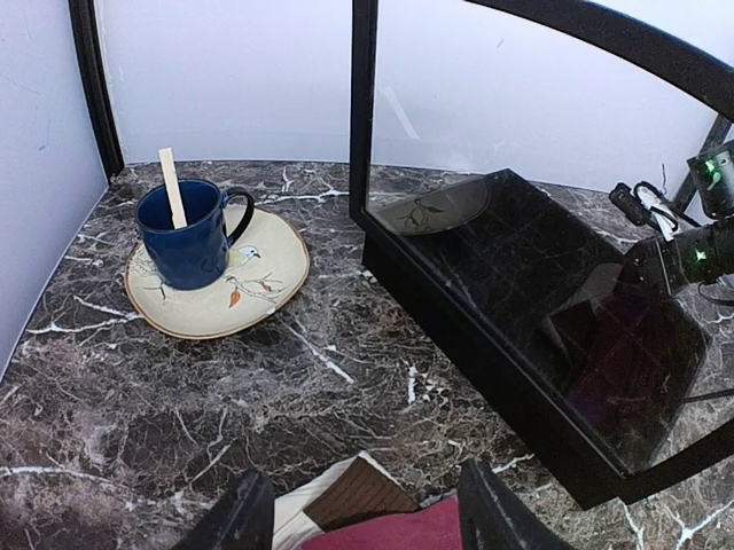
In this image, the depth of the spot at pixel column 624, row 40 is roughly 0.118m.
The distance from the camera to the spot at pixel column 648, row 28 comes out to 0.108m.
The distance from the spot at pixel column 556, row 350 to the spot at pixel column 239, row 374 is 0.263m.
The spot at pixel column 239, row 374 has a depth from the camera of 0.336m.
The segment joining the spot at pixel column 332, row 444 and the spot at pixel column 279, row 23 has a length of 0.527m.
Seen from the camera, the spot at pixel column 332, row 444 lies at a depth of 0.300m.
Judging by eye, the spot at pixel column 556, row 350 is 0.251m from the camera.
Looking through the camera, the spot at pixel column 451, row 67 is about 0.467m away.
